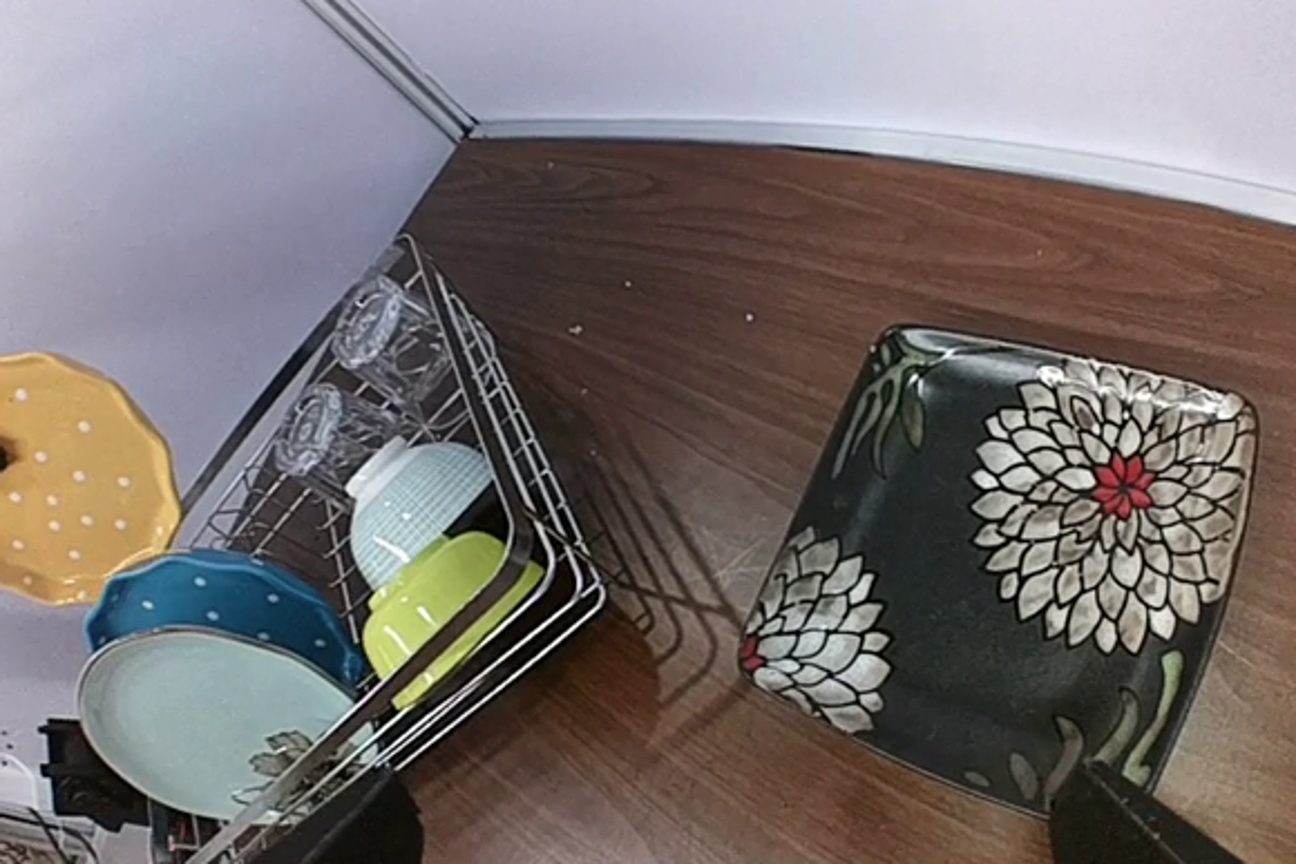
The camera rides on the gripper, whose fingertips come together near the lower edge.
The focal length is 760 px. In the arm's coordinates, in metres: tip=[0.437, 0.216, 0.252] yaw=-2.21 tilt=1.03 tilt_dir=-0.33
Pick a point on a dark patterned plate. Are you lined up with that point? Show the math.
Dark patterned plate: at (995, 590)
Where the gripper would land if it went straight down: (999, 809)
Gap right in the image ≈ 0.010 m
Gap up in the image ≈ 0.094 m
Image right, in the arm's axes = (cos(yaw), sin(yaw)) = (cos(-2.21), sin(-2.21)) = (-0.597, -0.803)
Image up, in the arm's axes = (-sin(yaw), cos(yaw)) = (0.803, -0.597)
Move = gap right * image right + gap up * image up = 0.010 * (-0.597, -0.803) + 0.094 * (0.803, -0.597) = (0.070, -0.064) m
Goal = tip + move = (0.437, 0.216) + (0.070, -0.064) = (0.507, 0.152) m
Length of the move = sqrt(0.070^2 + (-0.064)^2) = 0.095 m
Lined up (within 0.02 m)? 0.095 >= 0.02, so no
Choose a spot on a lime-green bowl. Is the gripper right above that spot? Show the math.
Lime-green bowl: at (439, 581)
Where the gripper would land if it went straight down: (999, 809)
Gap right in the image ≈ -0.230 m
Gap up in the image ≈ 0.110 m
Image right, in the arm's axes = (cos(yaw), sin(yaw)) = (cos(-2.21), sin(-2.21)) = (-0.597, -0.803)
Image up, in the arm's axes = (-sin(yaw), cos(yaw)) = (0.803, -0.597)
Move = gap right * image right + gap up * image up = -0.230 * (-0.597, -0.803) + 0.110 * (0.803, -0.597) = (0.226, 0.119) m
Goal = tip + move = (0.437, 0.216) + (0.226, 0.119) = (0.663, 0.335) m
Length of the move = sqrt(0.226^2 + 0.119^2) = 0.255 m
Lined up (within 0.02 m)? 0.255 >= 0.02, so no
